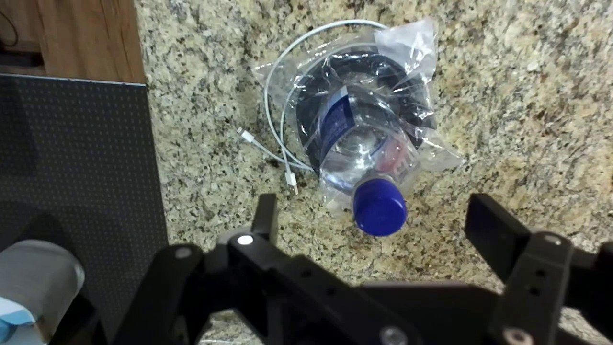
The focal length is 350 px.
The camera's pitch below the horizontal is 62°.
